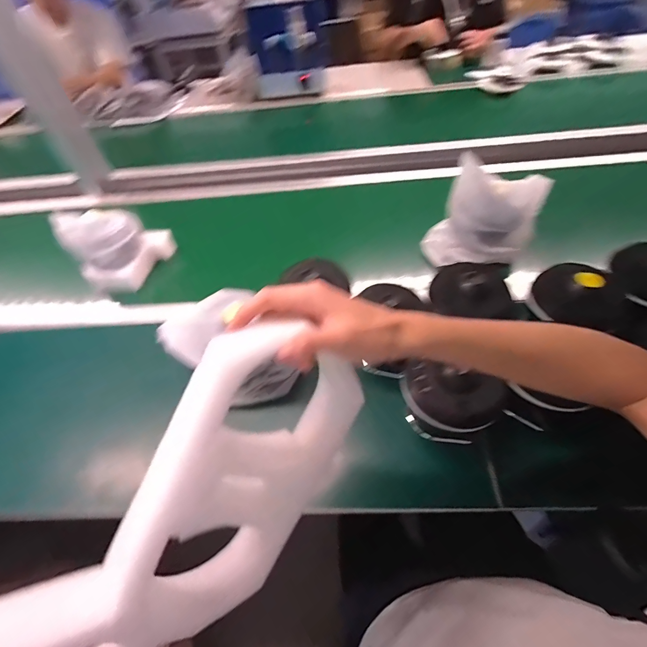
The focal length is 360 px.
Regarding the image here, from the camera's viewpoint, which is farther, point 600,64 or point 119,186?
point 600,64

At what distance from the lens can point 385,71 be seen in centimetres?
136.2

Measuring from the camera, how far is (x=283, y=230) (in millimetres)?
1104

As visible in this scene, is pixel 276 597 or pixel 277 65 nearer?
pixel 276 597

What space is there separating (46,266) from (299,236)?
1.29m

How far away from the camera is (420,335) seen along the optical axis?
31.0cm

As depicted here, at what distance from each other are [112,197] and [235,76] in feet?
2.36

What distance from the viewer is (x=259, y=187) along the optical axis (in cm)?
109.7

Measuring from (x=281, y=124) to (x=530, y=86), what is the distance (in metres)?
0.89

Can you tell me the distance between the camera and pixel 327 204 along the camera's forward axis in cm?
102.9

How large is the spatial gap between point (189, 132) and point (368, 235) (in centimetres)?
110.3

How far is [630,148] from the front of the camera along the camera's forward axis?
2.964 feet

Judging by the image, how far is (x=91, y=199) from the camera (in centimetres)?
100.6

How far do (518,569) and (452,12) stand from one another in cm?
143.5

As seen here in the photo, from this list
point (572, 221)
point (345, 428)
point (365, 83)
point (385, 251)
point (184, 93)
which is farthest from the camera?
point (184, 93)

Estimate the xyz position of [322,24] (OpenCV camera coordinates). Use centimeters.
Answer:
(-0.3, -118.5, 142.5)

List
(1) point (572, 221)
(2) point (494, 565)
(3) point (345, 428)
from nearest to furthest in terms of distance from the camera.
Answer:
1. (3) point (345, 428)
2. (2) point (494, 565)
3. (1) point (572, 221)

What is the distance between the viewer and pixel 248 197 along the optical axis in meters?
1.06

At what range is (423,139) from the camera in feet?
4.84

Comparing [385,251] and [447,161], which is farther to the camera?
[385,251]

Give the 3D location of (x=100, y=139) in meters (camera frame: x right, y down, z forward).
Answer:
(-1.029, -0.852, 1.661)

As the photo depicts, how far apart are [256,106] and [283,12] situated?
334 millimetres

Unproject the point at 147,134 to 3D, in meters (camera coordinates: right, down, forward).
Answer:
(-0.824, -0.886, 1.688)
